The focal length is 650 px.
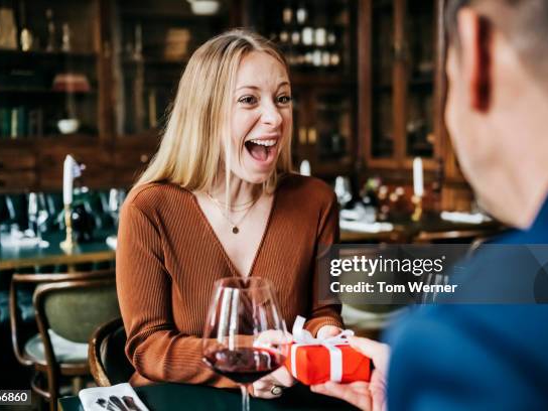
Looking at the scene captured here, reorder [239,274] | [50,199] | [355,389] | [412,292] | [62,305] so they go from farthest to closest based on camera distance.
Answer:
[50,199] > [62,305] > [239,274] > [412,292] > [355,389]

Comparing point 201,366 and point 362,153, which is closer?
point 201,366

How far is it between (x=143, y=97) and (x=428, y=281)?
13.0ft

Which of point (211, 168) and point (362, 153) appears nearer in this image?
point (211, 168)

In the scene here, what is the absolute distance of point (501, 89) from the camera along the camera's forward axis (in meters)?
0.39

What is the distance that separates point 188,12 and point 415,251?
3.57 metres

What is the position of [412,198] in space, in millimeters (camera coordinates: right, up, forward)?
(969, 46, 4560)

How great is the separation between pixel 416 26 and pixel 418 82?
396 millimetres

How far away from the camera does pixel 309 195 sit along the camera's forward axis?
1553mm

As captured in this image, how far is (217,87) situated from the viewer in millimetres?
1400

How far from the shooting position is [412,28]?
461 cm

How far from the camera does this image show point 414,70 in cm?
463

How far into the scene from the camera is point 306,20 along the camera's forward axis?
17.1 feet

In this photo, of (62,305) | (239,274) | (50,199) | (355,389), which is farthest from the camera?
(50,199)

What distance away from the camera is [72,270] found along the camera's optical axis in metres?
3.07

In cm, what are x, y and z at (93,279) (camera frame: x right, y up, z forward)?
(-57, -23, 204)

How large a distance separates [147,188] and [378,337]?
1.40 metres

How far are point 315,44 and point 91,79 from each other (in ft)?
5.92

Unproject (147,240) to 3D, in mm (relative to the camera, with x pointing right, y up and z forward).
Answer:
(-262, -72, 1341)

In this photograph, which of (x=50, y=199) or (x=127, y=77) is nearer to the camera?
(x=50, y=199)

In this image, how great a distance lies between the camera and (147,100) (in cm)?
471

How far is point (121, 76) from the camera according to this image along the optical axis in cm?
461

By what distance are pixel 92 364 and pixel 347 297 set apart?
1.21 metres
